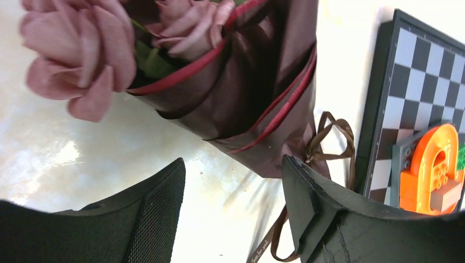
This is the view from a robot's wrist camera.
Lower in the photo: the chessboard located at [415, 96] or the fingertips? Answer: the fingertips
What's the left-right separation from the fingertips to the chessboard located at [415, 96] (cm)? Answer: 21.7 cm right
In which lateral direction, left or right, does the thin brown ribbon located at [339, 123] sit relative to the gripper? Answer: right
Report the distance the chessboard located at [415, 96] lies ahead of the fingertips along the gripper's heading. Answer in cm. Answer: 13.5 cm
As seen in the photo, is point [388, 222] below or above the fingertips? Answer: below
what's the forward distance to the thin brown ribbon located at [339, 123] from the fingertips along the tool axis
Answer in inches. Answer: 3.3 in
